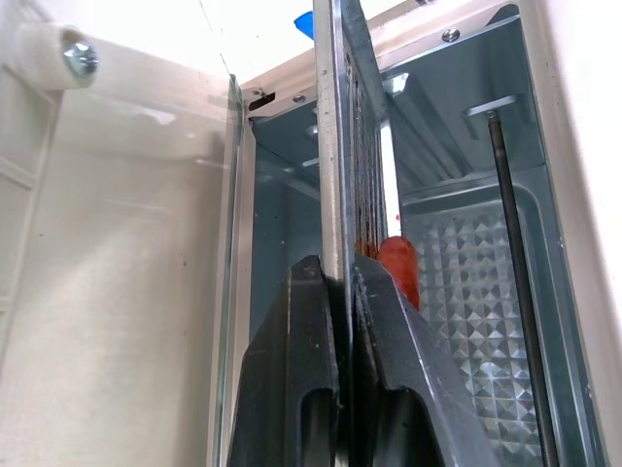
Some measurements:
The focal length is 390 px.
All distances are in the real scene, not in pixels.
Prompt: How much is the distance from point (570, 172) to point (578, 165)?
Response: ~4 millimetres

Prompt: What is the distance between point (239, 323) and point (417, 322), measured point to point?
Response: ~181 millimetres

Prompt: When you look at this photo, can you tell me which of the two, point (570, 172) or point (272, 161), is positioned farther away from the camera that took it?
Response: point (272, 161)

Prompt: Compute the norm of the vector from point (272, 161) to point (365, 317).
Response: ~224 millimetres

Prompt: Point (239, 323) is how far from the camera?
Response: ~232 millimetres

Prompt: What is the distance between the camera and point (578, 165)?
Response: ~144 millimetres

Prompt: What is the depth value of point (491, 48)?
Response: ~189 millimetres

